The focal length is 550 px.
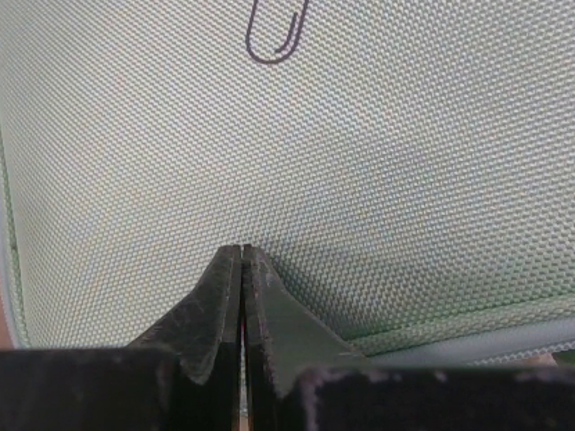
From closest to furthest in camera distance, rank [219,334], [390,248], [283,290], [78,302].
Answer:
[219,334]
[283,290]
[390,248]
[78,302]

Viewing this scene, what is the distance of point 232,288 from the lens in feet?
0.359

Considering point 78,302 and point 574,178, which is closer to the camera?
point 574,178

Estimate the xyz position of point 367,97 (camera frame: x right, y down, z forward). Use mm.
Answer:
(20, -30, 137)

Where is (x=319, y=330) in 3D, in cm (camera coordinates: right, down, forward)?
(0.5, 1.8, 8.9)

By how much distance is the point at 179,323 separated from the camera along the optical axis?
0.296ft

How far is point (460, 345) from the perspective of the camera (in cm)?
12.4

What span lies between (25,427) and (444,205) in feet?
0.372

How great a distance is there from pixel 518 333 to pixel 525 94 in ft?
0.172

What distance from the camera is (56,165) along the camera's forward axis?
0.176 meters

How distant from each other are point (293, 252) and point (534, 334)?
0.190ft

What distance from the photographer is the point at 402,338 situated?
0.129 meters

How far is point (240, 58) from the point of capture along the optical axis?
0.493 feet

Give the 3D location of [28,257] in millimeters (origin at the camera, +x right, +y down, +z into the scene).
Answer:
(-88, 14, 180)

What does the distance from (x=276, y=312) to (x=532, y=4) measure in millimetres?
90

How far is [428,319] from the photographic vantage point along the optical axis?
130mm

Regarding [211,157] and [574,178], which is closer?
[574,178]

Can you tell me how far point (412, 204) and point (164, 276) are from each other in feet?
0.239

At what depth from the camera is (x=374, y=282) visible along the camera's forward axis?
13.5cm

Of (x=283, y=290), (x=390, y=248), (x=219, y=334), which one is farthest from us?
(x=390, y=248)

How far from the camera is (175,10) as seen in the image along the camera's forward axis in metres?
0.159

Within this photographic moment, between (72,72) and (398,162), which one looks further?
(72,72)

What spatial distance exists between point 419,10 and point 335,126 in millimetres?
34
